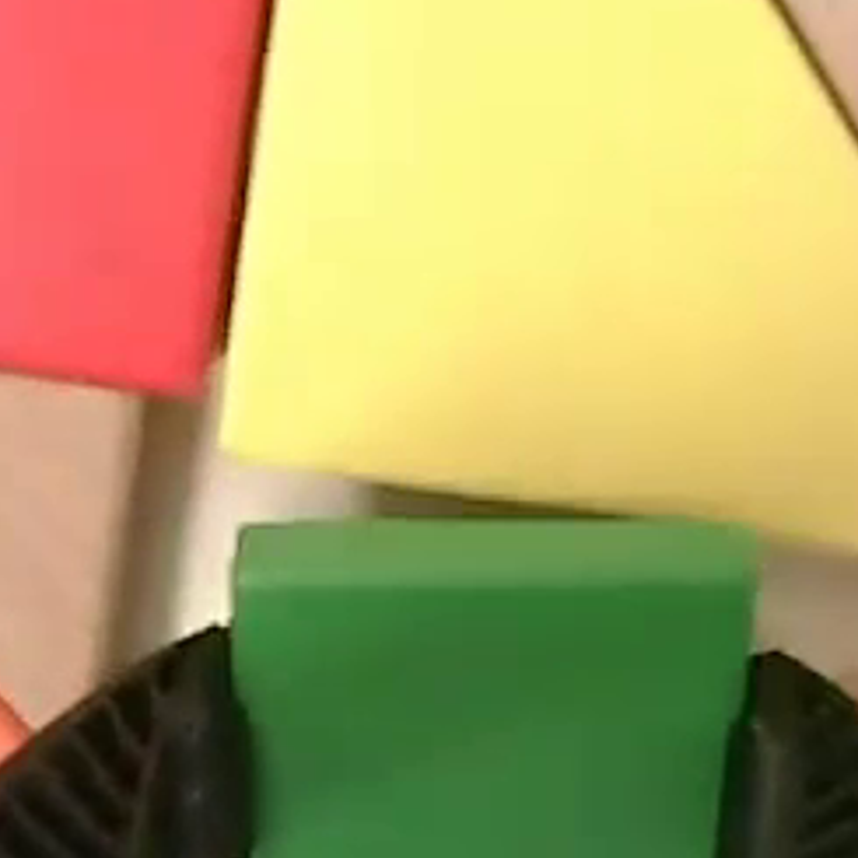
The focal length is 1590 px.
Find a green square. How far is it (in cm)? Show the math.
Pixel: (488, 705)
Edges: (253, 751), (723, 751)
Apparent size = 723 - 253 = 470 px
Real size ≈ 3.4 cm
Distance = focal length * real size / apparent size = 1590 * 3.4 / 470 = 11.5 cm
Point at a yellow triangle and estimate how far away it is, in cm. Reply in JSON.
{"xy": [583, 250], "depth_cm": 11.3}
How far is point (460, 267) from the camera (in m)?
0.114
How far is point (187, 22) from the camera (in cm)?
10.7
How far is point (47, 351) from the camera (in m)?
0.115
